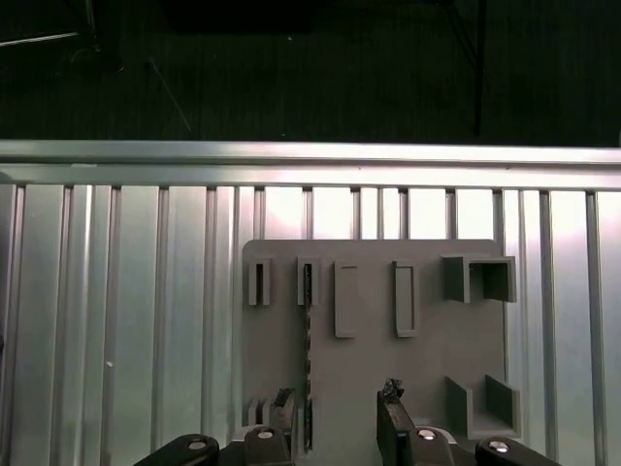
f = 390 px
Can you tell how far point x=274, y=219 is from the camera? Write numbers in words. thirty-two centimetres
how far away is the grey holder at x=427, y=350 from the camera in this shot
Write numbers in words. thirty centimetres
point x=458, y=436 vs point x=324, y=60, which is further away point x=324, y=60
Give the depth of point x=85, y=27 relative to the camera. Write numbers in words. one hundred six centimetres
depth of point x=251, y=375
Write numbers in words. thirty centimetres
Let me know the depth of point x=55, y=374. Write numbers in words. thirty-one centimetres
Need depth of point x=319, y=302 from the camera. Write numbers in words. thirty centimetres
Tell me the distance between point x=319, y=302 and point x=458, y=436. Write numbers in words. fourteen centimetres
